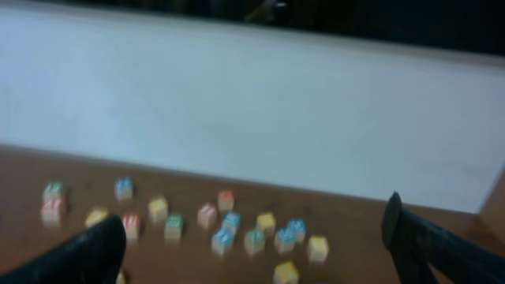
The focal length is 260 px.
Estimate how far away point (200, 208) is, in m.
0.586
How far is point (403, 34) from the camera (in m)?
0.551
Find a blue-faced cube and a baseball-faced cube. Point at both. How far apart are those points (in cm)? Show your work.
Blue-faced cube: at (295, 224), depth ≈ 52.9 cm
Baseball-faced cube: at (265, 224), depth ≈ 52.3 cm
Gap across the image ≈ 6.2 cm
Depth gap = 52.9 − 52.3 = 0.6 cm
Total distance = √(gap across the image² + depth gap²) = √(6.2² + 0.6²) = 6.2 cm
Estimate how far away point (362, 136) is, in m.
0.606
